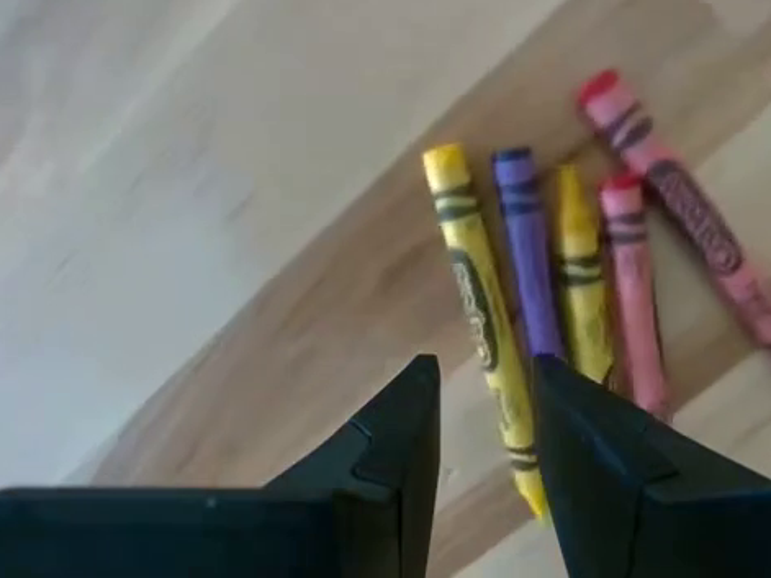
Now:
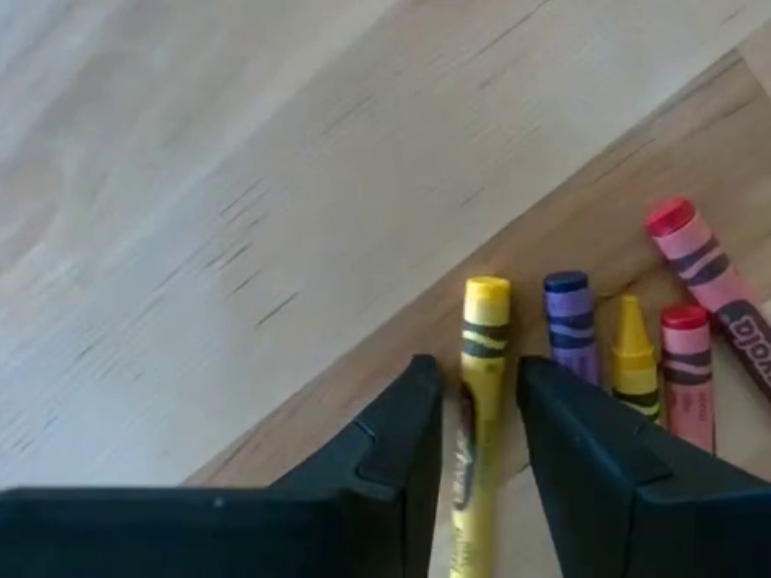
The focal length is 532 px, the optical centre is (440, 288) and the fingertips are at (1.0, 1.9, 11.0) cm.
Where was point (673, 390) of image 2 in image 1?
[613, 252]
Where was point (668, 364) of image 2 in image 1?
[607, 228]
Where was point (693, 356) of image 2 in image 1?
[628, 216]
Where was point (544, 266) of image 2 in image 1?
[490, 137]
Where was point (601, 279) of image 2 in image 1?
[544, 151]
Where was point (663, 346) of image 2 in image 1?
[601, 211]
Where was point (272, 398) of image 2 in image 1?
[246, 290]
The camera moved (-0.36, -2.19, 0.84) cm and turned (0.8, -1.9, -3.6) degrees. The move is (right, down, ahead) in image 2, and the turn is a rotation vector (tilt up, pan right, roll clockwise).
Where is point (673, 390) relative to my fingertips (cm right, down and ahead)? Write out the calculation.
Match in image 1: (613, 252)
Lens distortion: small
With the camera's turn undone = (613, 252) rotated by (-0.8, 1.9, 3.6) degrees = (634, 271)
Shift in y = 271 - 390 = -119 px
Pixels from centre = 271 - 288 = -17 px
Depth = (focal length * move down - pixels from centre * move ahead) / shift = (532 * (-2.19) - (-17) * 0.84) / (-119) = (-1165.08 - (-14.28)) / (-119) = -1150.8 / (-119) = 9.7 cm
Right of the camera = (x - centre x) * depth / focal length = (673 - 440) * 9.7 / 532 = 4.2 cm
Down from the camera = (y - centre y) * depth / focal length = (390 - 288) * 9.7 / 532 = 1.9 cm
Offset = (right, down, depth) - fingertips = (4.2, 1.9, 9.7) - (1.0, 1.9, 11.0) = (3.2, 0.0, -1.3) cm
Between the fingers? maybe
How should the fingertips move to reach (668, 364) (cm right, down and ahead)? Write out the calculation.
Match in image 1: (607, 228)
Lens distortion: small
With the camera's turn undone = (607, 228) rotated by (-0.8, 1.9, 3.6) degrees = (630, 246)
Shift in y = 246 - 364 = -118 px
Pixels from centre = 246 - 288 = -42 px
Depth = (focal length * move down - pixels from centre * move ahead) / shift = (532 * (-2.19) - (-42) * 0.84) / (-118) = (-1165.08 - (-35.28)) / (-118) = -1129.8 / (-118) = 9.6 cm
Right of the camera = (x - centre x) * depth / focal length = (668 - 440) * 9.6 / 532 = 4.1 cm
Down from the camera = (y - centre y) * depth / focal length = (364 - 288) * 9.6 / 532 = 1.4 cm
Offset = (right, down, depth) - fingertips = (4.1, 1.4, 9.6) - (1.0, 1.9, 11.0) = (3.1, -0.5, -1.4) cm
Between the fingers? maybe
